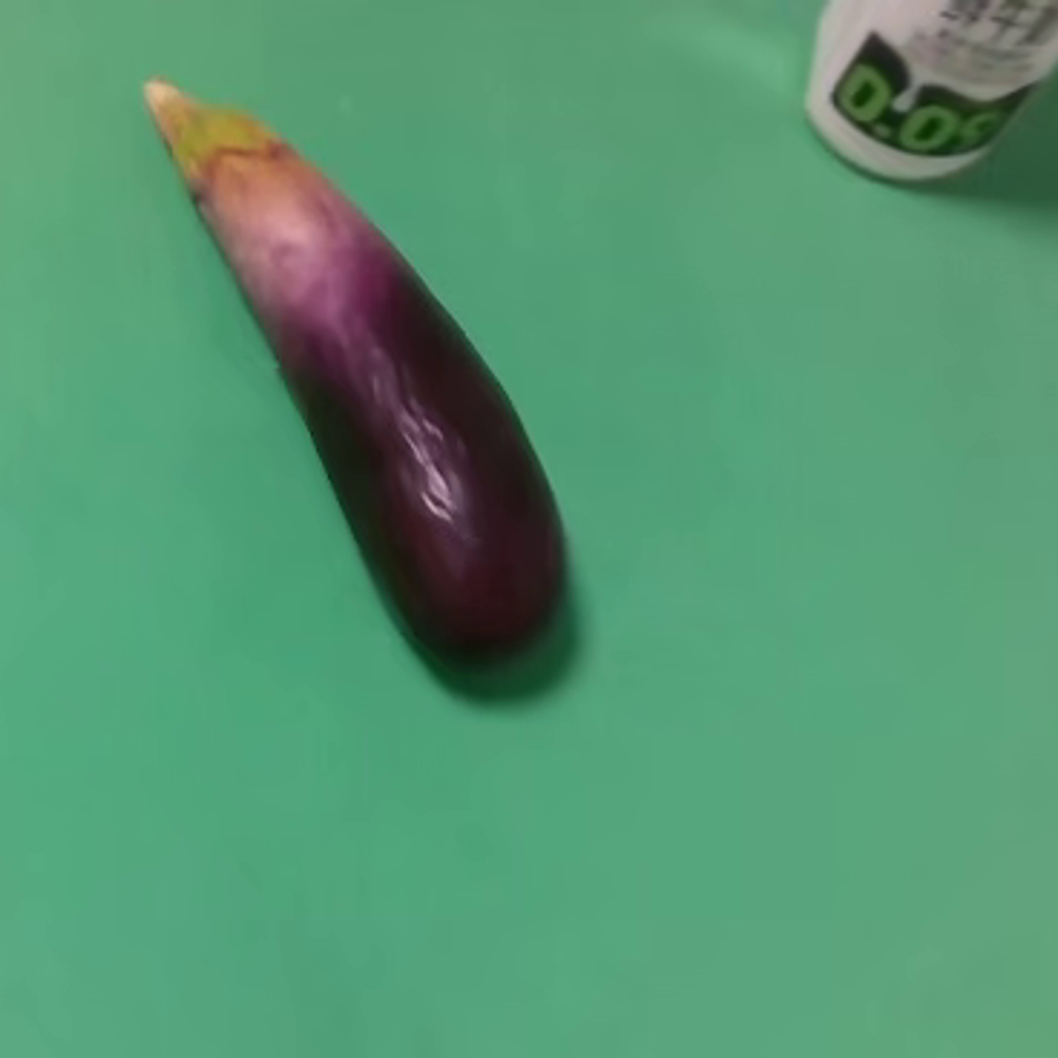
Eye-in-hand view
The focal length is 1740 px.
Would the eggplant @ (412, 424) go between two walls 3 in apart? yes
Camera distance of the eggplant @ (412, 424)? approx. 33.0 cm
